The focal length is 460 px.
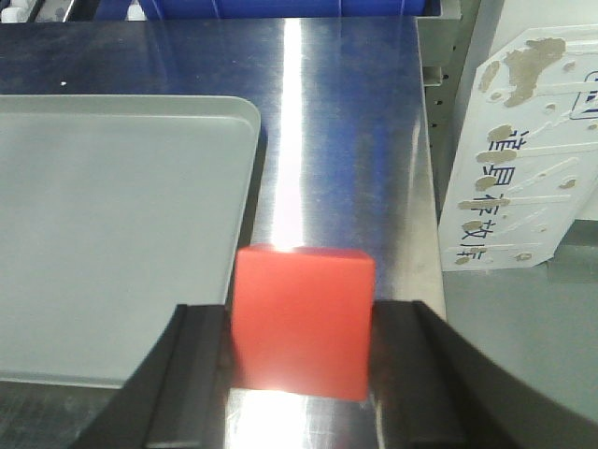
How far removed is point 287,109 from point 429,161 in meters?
0.133

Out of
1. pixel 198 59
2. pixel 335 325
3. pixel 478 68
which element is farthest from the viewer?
pixel 478 68

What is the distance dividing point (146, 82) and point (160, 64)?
30mm

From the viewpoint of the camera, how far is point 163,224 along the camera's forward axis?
1.121 feet

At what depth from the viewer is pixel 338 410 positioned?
10.40 inches

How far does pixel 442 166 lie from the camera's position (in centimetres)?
93.1

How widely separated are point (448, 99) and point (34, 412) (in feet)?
2.143

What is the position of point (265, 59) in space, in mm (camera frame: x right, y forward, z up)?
(-30, 462, 147)

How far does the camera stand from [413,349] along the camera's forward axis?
92 millimetres

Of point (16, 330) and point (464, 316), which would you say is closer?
point (16, 330)

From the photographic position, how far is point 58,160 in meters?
0.391

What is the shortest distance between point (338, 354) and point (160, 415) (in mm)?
41

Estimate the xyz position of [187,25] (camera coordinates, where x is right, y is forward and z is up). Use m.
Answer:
(-0.118, 0.508, 0.198)

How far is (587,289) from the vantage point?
107.7 cm

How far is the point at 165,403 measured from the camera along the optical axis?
0.076 m

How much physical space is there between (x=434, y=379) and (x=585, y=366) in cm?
110.7

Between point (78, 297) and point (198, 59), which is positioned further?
point (198, 59)

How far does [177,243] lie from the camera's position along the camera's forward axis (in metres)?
0.331

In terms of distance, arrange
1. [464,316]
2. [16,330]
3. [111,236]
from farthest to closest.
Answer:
[464,316], [111,236], [16,330]

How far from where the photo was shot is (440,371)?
86 mm

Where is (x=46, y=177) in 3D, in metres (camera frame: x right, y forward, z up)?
(-0.203, 0.380, 0.025)

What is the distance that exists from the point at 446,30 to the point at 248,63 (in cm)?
21.8

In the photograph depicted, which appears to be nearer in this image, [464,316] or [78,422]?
[78,422]
